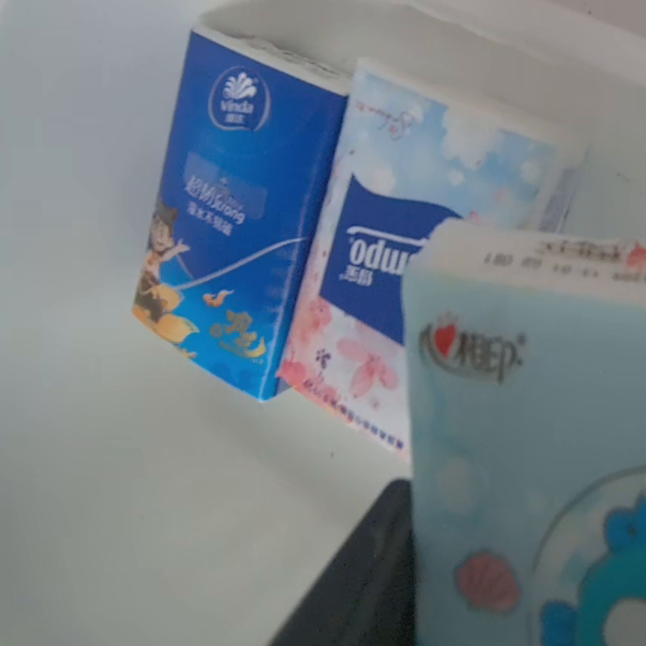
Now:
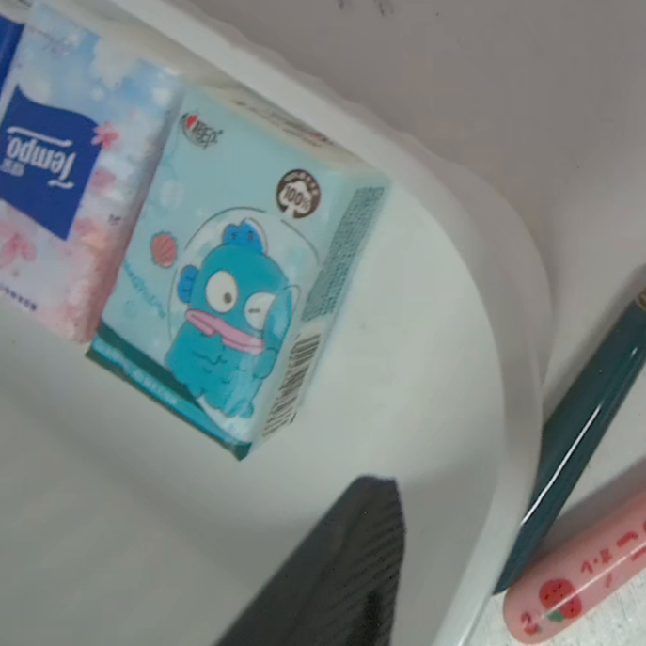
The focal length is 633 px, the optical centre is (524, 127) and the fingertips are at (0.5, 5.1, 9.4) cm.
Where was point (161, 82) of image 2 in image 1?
[531, 154]
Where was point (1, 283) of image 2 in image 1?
[357, 416]
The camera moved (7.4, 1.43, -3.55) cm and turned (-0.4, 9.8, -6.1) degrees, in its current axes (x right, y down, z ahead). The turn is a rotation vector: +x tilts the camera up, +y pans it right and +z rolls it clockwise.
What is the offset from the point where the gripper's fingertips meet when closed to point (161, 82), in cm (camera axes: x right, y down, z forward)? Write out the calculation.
In image 1: (531, 154)
Lens distortion: small
Corrected for the turn = (531, 154) rotated by (0.4, -9.8, 6.1) degrees = (419, 145)
Disparity in x = 419 - 161 = 258 px
Pixels from centre = 419 - 524 = -105 px
Depth = (focal length · move right - pixels from centre · move ahead) / disparity = (633 · 7.4 - (-105) · (-3.55)) / 258 = (4684.2 - 372.75) / 258 = 4311.45 / 258 = 16.7 cm
Right of the camera ≈ -9.7 cm
Down from the camera ≈ -1.1 cm
From the fingertips = (right, down, depth) - fingertips = (-9.7, -1.1, 16.7) - (0.5, 5.1, 9.4) = (-10.2, -6.2, 7.3) cm
Between the fingers? no
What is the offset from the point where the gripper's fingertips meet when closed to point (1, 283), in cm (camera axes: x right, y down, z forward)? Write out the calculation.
In image 1: (357, 416)
Lens distortion: small
Corrected for the turn = (357, 416) rotated by (0.4, -9.8, 6.1) degrees = (203, 403)
Disparity in x = 203 - 1 = 202 px
Pixels from centre = 203 - 524 = -321 px
Depth = (focal length · move right - pixels from centre · move ahead) / disparity = (633 · 7.4 - (-321) · (-3.55)) / 202 = (4684.2 - 1139.55) / 202 = 3544.65 / 202 = 17.5 cm
Right of the camera ≈ -14.6 cm
Down from the camera ≈ 4.0 cm
From the fingertips = (right, down, depth) - fingertips = (-14.6, 4.0, 17.5) - (0.5, 5.1, 9.4) = (-15.1, -1.1, 8.1) cm
Between the fingers? no
